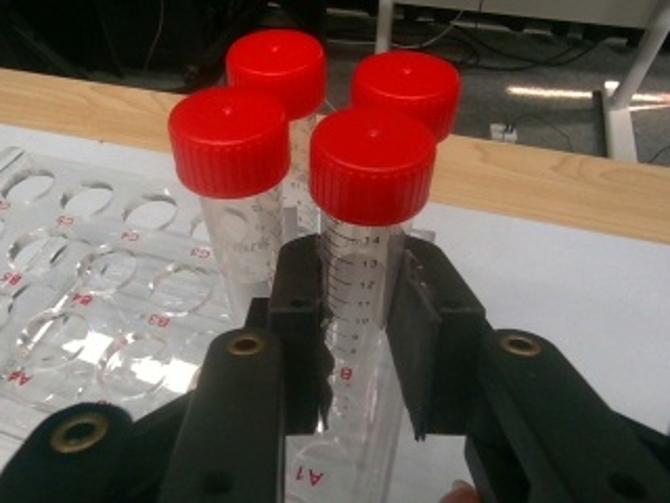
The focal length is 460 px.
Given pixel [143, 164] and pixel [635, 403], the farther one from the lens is pixel [143, 164].
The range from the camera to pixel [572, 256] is 22.7 cm.
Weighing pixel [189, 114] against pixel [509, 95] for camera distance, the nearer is pixel [189, 114].
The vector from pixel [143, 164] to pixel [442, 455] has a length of 22.6 cm.
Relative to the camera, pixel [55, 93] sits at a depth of 36.5 cm.
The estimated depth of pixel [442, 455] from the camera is 16.3 cm.
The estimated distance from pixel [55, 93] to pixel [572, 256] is 39.9 cm.
